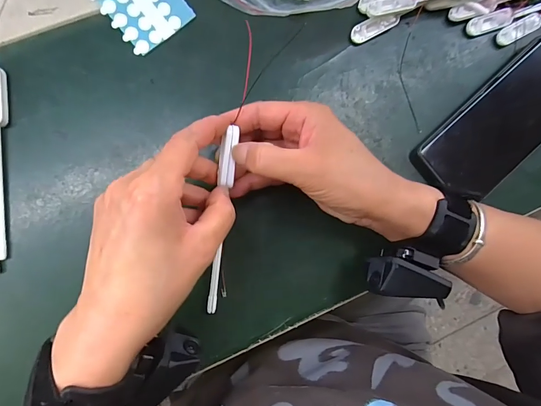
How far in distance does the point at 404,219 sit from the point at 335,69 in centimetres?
15.2

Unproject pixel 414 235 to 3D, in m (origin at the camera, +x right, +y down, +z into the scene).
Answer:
(0.106, 0.024, 0.249)

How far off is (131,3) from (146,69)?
5.3 cm

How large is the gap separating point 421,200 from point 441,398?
14.9 centimetres

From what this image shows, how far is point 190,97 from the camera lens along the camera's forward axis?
29.8 cm

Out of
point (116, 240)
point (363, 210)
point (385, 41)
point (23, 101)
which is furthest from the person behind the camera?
point (385, 41)

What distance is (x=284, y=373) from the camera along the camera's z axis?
33.4 centimetres

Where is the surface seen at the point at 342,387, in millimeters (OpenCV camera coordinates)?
(63, 160, 287)

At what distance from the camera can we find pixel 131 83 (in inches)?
11.47

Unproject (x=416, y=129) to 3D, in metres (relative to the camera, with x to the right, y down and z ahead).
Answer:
(0.132, -0.065, 0.314)

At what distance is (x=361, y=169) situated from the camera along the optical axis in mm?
234

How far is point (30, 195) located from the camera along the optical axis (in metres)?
0.279

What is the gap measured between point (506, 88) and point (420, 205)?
0.166 metres

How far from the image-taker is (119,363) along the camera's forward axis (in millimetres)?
181

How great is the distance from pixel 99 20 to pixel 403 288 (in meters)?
0.321

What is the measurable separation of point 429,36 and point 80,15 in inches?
11.70

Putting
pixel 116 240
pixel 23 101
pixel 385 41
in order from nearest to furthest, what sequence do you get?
pixel 116 240 → pixel 23 101 → pixel 385 41

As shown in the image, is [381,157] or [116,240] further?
[381,157]

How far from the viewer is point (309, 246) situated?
0.302 metres

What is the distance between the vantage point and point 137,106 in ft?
0.957

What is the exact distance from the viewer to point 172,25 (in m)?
0.296

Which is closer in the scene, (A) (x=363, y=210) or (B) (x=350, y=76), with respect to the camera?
(A) (x=363, y=210)

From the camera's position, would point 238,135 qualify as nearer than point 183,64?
Yes
